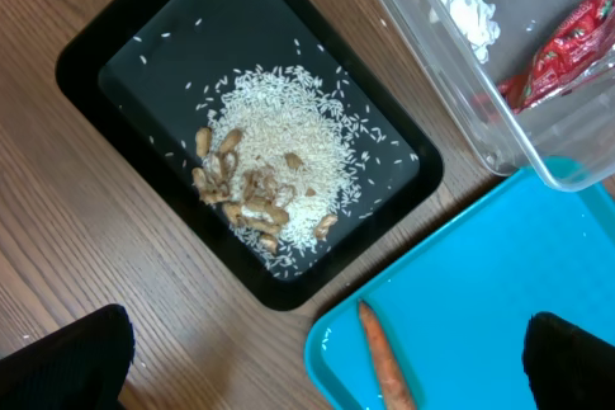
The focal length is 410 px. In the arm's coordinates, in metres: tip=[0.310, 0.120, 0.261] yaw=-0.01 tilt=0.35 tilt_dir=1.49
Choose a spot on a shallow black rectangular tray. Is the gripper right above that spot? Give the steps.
Shallow black rectangular tray: pixel (146, 131)
Where the gripper would land: (320, 188)
Offset right in the image ≈ -0.150 m
Offset up in the image ≈ 0.048 m
Image right, in the arm's axes = (cos(yaw), sin(yaw)) = (cos(-0.01), sin(-0.01)) = (1.000, -0.010)
Image up, in the arm's axes = (-sin(yaw), cos(yaw)) = (0.010, 1.000)
Move = offset right × image right + offset up × image up = -0.150 × (1.000, -0.010) + 0.048 × (0.010, 1.000) = (-0.150, 0.050) m
Goal = tip + move = (0.310, 0.120) + (-0.150, 0.050) = (0.160, 0.170) m
Length of the move = √((-0.150)² + 0.050²) = 0.158 m
Lined up (within 0.02 m)? 0.158 ≥ 0.02, so no
